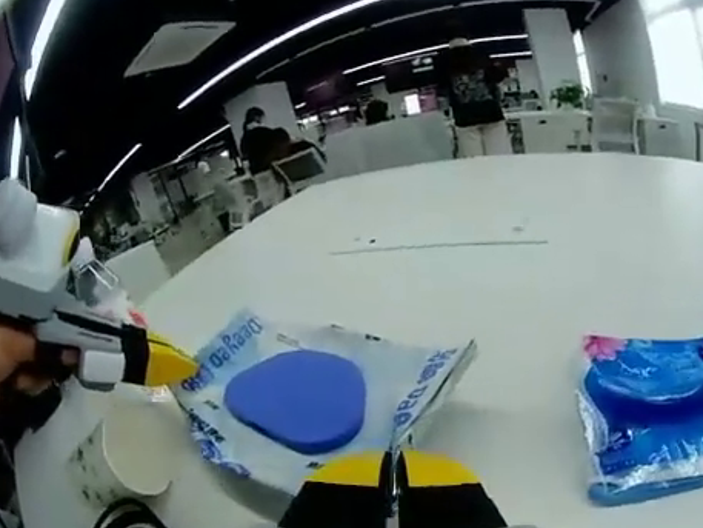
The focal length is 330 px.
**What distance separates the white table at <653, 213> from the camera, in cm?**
Around 30.4cm

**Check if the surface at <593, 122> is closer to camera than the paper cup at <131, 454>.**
No

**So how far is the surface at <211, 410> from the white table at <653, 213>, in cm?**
Around 56.0cm

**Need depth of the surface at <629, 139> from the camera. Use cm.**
Around 185.9cm

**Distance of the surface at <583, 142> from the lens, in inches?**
Around 87.5in

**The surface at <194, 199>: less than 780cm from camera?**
Yes

